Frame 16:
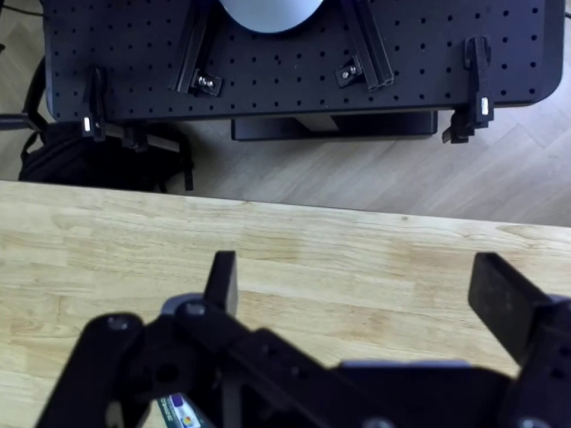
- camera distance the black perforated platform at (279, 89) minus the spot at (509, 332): 43.8 cm
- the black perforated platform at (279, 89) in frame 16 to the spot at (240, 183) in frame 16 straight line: 88.7 cm
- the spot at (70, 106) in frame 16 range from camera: 64.0 cm
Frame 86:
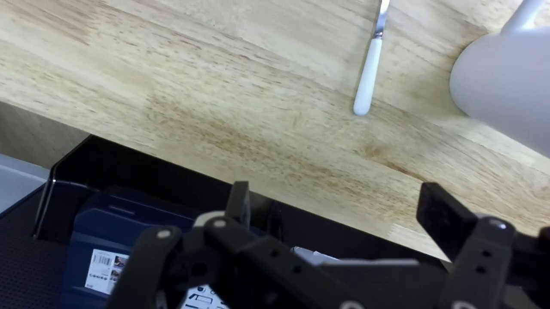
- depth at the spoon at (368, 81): 25.6 cm
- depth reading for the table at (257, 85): 25.9 cm
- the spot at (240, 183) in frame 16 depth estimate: 144.8 cm
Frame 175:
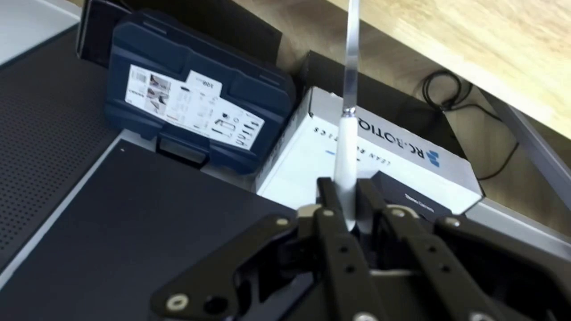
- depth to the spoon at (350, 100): 15.8 cm
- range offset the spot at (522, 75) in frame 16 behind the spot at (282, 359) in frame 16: 42.5 cm
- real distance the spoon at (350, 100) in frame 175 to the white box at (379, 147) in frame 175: 49.8 cm
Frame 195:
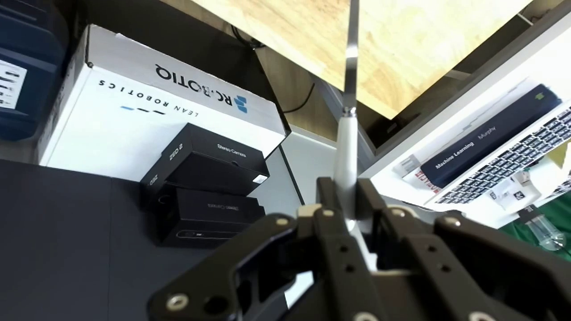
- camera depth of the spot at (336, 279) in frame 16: 64.0 cm
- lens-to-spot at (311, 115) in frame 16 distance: 58.6 cm
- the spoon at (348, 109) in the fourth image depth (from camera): 15.7 cm
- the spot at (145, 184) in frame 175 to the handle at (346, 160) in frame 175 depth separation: 49.8 cm
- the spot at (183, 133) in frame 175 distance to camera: 75.1 cm
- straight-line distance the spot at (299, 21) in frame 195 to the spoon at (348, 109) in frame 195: 27.0 cm
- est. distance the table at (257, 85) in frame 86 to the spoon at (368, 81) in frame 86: 9.0 cm
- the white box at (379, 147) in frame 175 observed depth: 63.4 cm
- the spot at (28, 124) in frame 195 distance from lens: 61.5 cm
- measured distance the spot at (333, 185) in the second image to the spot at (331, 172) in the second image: 1.4 cm
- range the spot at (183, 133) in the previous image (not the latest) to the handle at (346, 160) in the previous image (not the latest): 65.2 cm
